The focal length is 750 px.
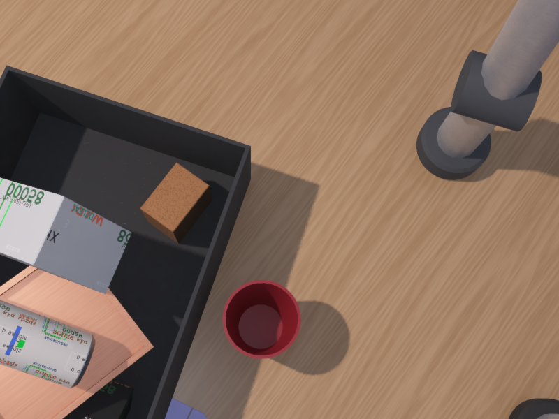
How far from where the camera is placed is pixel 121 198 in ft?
2.790

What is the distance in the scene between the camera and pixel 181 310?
82.3cm

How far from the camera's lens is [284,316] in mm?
806

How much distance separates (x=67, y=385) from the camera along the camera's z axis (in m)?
0.691

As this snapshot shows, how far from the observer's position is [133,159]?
86.2 cm

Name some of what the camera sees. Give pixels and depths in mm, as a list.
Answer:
- cup (261, 319): 825 mm
- box (177, 202): 787 mm

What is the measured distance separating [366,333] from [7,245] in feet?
1.289

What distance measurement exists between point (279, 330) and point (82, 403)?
218mm

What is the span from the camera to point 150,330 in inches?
32.14

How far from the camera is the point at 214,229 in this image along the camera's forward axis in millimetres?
846

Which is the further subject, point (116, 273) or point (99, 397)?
point (116, 273)

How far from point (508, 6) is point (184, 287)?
1.718 feet

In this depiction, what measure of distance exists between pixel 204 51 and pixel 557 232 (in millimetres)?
464

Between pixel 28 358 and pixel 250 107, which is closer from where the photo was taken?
pixel 28 358

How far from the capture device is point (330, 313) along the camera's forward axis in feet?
2.735

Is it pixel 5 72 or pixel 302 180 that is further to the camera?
pixel 302 180

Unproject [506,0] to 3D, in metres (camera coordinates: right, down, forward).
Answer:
(0.281, -0.259, 0.935)

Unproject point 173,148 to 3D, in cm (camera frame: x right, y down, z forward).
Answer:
(-11.7, -6.7, 83.1)
